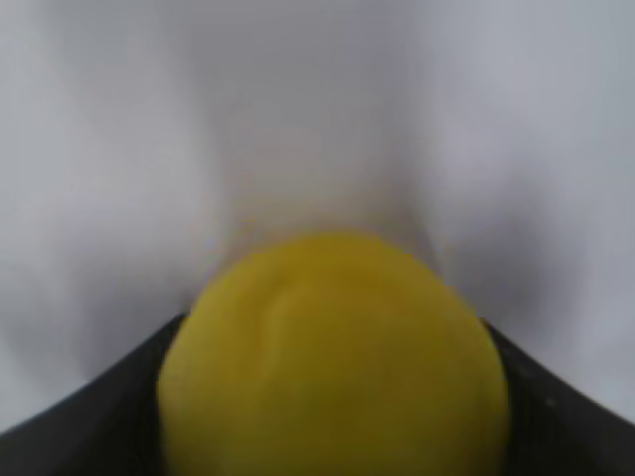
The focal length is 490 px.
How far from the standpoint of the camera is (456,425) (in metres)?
0.084

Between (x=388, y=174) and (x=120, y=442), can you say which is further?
(x=388, y=174)

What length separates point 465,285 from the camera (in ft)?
0.417

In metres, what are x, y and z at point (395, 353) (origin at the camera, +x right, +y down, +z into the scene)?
(0.013, 0.023, 0.086)

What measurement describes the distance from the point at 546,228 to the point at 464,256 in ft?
0.070

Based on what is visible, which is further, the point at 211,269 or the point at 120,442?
the point at 211,269

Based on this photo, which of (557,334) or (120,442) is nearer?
(120,442)

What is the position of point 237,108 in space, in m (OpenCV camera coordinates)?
(-0.017, -0.024, 0.100)

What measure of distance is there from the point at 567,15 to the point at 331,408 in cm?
9.0

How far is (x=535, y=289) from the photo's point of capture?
0.427 feet

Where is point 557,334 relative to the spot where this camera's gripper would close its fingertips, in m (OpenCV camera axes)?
(0.064, -0.002, 0.017)

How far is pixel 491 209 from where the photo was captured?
119mm

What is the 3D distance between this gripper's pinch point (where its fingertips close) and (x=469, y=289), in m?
0.041

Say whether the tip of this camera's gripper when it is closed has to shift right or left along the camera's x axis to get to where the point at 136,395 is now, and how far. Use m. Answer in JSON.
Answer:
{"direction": "left", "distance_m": 0.033}

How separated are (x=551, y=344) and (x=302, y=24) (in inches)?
4.30

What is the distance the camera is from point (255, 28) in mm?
95

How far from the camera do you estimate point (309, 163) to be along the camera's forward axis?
10.7 cm

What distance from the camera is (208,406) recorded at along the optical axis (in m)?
0.084

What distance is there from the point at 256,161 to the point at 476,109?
5.0cm

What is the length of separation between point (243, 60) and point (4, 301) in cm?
7.5

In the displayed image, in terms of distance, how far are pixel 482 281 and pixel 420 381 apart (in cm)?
5.1

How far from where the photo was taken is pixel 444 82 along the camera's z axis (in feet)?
0.343

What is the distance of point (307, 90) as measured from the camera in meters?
0.101

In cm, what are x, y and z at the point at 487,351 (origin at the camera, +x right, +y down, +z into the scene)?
(3.3, 2.5, 9.8)
